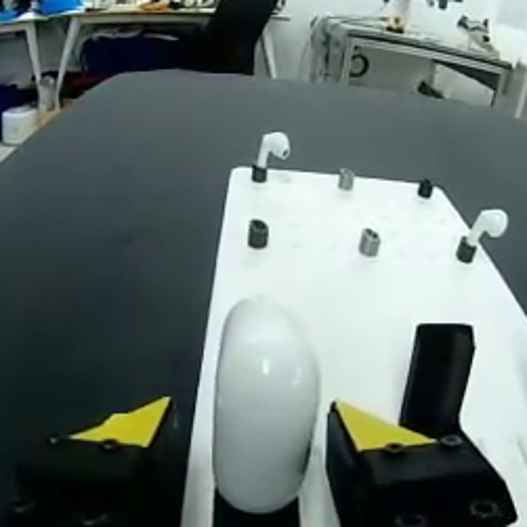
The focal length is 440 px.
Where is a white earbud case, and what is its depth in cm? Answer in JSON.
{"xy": [265, 389], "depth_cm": 8.4}
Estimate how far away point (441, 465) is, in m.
0.073
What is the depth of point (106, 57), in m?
2.324
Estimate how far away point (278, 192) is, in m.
0.290
